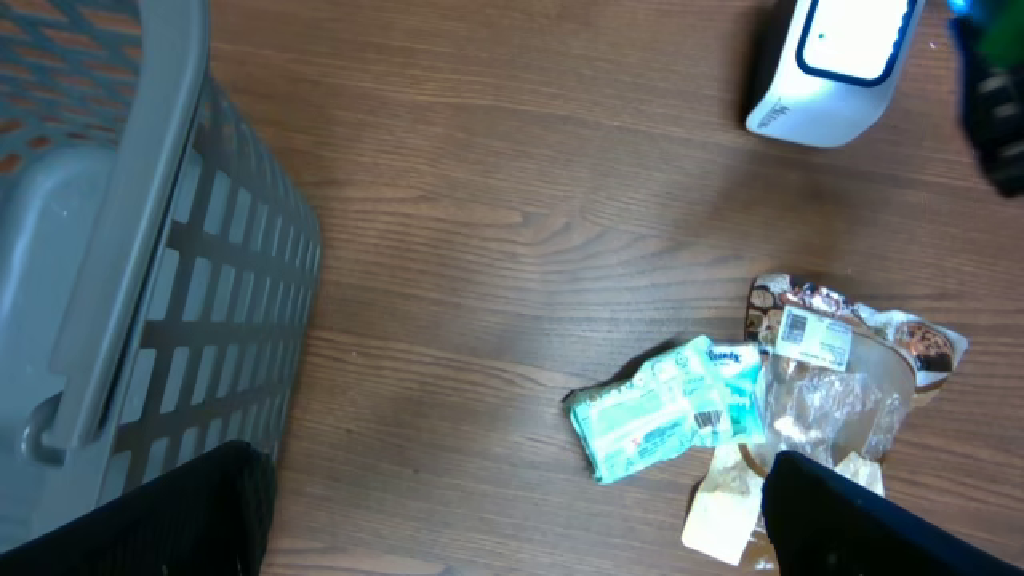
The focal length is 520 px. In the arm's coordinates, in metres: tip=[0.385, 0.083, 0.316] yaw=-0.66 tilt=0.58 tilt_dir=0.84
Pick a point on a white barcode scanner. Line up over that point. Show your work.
White barcode scanner: at (834, 47)
Spot straight below the gripper: (492, 379)
Error right in the image ≈ 0.244 m
Error up in the image ≈ 0.245 m
Image right, in the arm's axes = (cos(yaw), sin(yaw)) = (cos(-0.66), sin(-0.66)) = (0.790, -0.613)
Image up, in the arm's axes = (-sin(yaw), cos(yaw)) = (0.613, 0.790)
Move = error right × image right + error up × image up = 0.244 × (0.790, -0.613) + 0.245 × (0.613, 0.790) = (0.343, 0.044) m
Target = tip + move = (0.385, 0.083) + (0.343, 0.044) = (0.728, 0.127) m
Distance to move = √(0.343² + 0.044²) = 0.346 m
Lined up before moving (within 0.02 m)? 0.346 ≥ 0.02, so no
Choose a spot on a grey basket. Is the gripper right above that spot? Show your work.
Grey basket: at (162, 229)
Spot straight below the gripper: (492, 379)
Error right in the image ≈ -0.105 m
Error up in the image ≈ 0.058 m
Image right, in the arm's axes = (cos(yaw), sin(yaw)) = (cos(-0.66), sin(-0.66)) = (0.790, -0.613)
Image up, in the arm's axes = (-sin(yaw), cos(yaw)) = (0.613, 0.790)
Move = error right × image right + error up × image up = -0.105 × (0.790, -0.613) + 0.058 × (0.613, 0.790) = (-0.047, 0.110) m
Target = tip + move = (0.385, 0.083) + (-0.047, 0.110) = (0.338, 0.193) m
Distance to move = √((-0.047)² + 0.110²) = 0.120 m
Lined up (within 0.02 m)? 0.120 ≥ 0.02, so no
